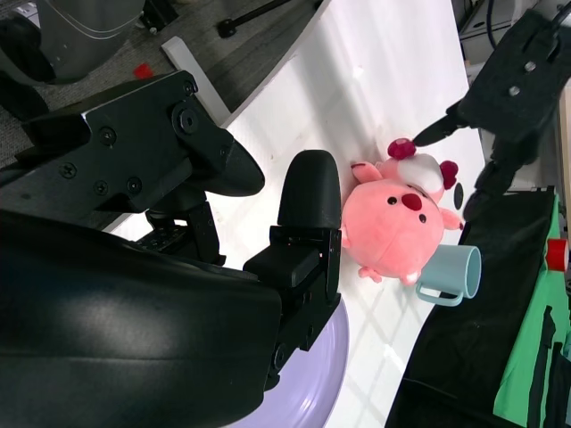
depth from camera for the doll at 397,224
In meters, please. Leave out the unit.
0.394
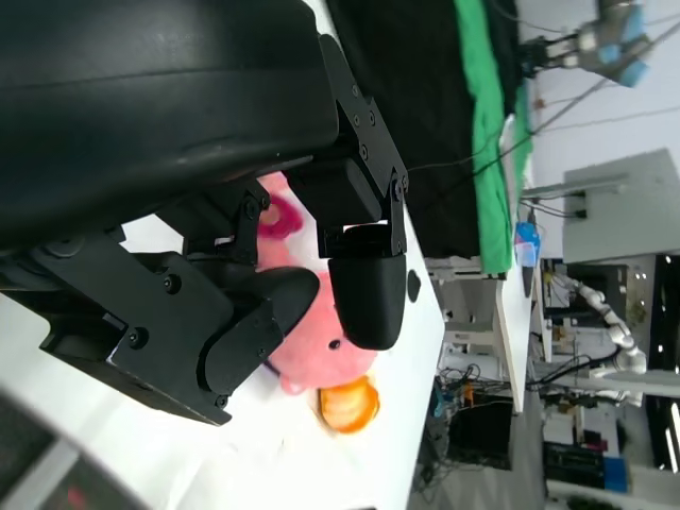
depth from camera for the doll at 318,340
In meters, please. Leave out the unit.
0.330
